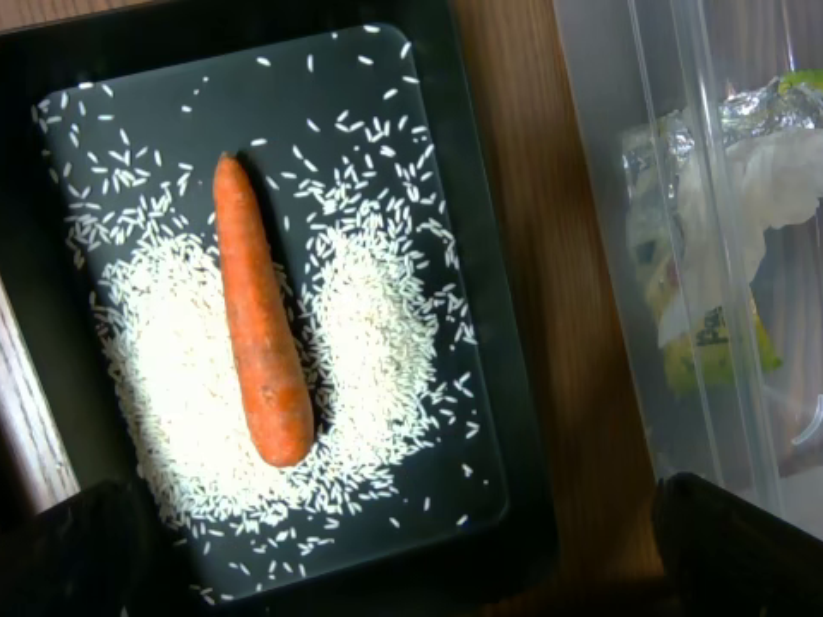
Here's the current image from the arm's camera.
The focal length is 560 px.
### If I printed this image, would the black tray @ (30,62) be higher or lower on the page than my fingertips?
higher

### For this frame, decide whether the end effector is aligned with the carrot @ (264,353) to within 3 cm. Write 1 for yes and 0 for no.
0

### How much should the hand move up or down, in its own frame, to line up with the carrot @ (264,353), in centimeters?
5.0 cm down

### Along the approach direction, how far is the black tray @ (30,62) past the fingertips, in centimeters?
around 16.1 cm

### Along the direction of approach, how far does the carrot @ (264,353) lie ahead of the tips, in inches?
around 5.3 in

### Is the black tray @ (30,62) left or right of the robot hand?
left

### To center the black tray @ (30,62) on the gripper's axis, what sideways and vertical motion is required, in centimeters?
13.9 cm to the left and 6.4 cm up

